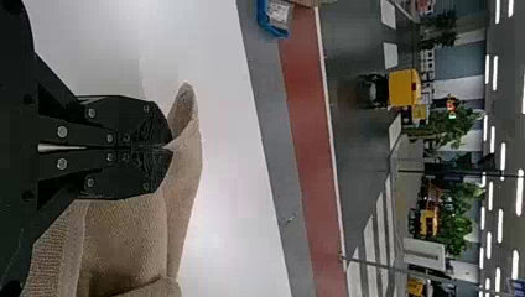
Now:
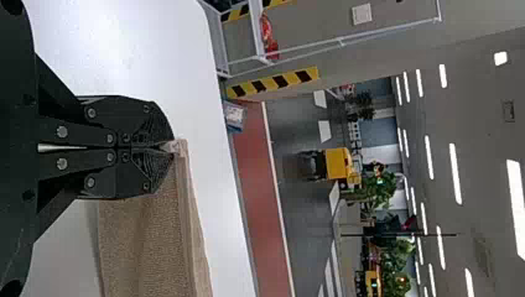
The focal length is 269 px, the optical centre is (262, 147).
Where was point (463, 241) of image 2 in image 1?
out of view
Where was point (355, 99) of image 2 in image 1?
[435, 20]
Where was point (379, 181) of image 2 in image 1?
[452, 116]
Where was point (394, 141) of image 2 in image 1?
[478, 72]
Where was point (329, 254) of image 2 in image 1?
[383, 188]
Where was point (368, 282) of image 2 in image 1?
[423, 220]
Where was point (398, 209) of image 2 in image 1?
[469, 151]
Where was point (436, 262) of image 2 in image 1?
[509, 207]
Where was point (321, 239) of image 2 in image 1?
[375, 172]
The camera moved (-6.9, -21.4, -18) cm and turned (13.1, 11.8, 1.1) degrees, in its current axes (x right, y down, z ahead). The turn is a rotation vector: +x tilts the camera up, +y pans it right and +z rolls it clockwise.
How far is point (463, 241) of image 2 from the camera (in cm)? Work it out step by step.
In image 1: out of view, so can't triangulate
Estimated depth ≈ 547.9 cm
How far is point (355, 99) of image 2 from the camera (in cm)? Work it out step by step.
In image 1: (435, 20)
Lens distortion: small
With the camera's turn undone = (435, 20) rotated by (-13.1, -11.8, -1.1) degrees = (354, 95)
Disparity in y = 95 - 99 = -4 px, too small to triangulate
Estimated depth ≈ 1318.3 cm
